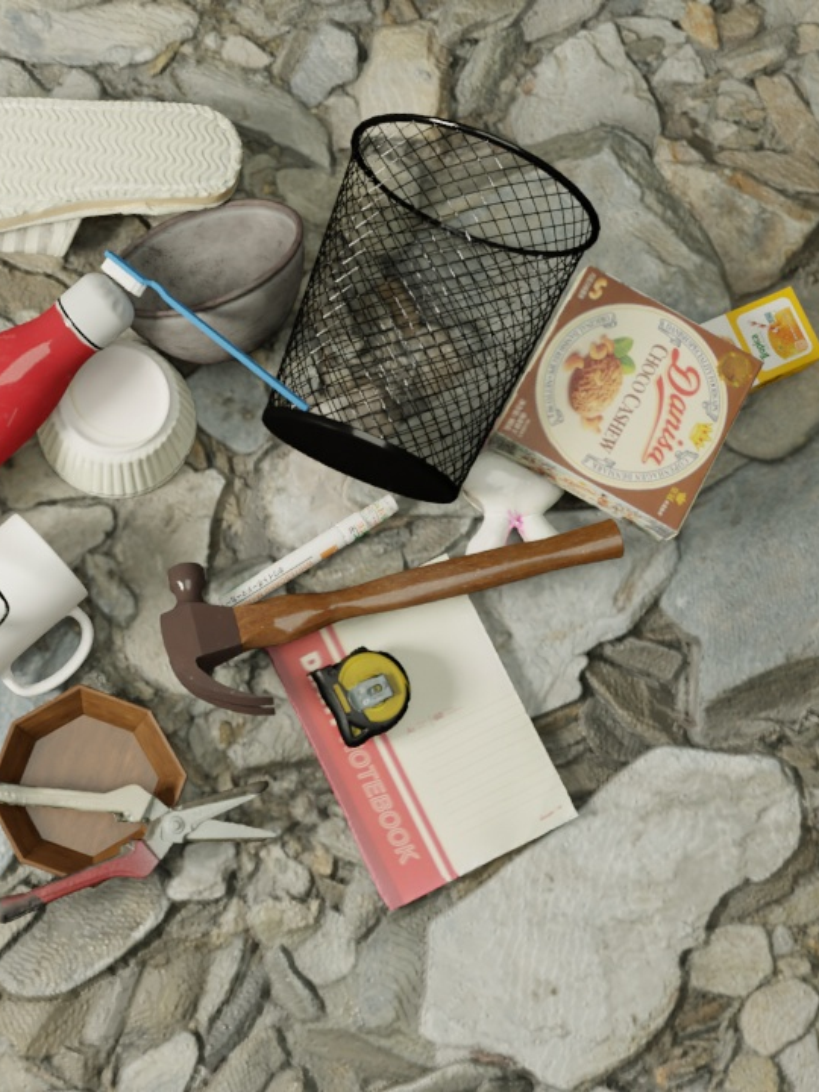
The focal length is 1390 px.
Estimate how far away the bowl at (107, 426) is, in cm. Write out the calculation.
Edges: (164, 357), (68, 485)
Real size ≈ 11.2 cm
Apparent size = √((164 - 68)² + (485 - 357)²) = 160 px
Depth = focal length · real size / apparent size = 1390 · 11.2 / 160 = 97.3 cm
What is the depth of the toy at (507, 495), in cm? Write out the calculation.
Edges: (487, 448), (487, 549)
Real size ≈ 7.4 cm
Apparent size = 549 - 448 = 101 px
Depth = focal length · real size / apparent size = 1390 · 7.4 / 101 = 101.8 cm
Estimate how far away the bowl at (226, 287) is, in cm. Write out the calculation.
Edges: (119, 253), (304, 253)
Real size ≈ 13.0 cm
Apparent size = 304 - 119 = 185 px
Depth = focal length · real size / apparent size = 1390 · 13.0 / 185 = 97.7 cm
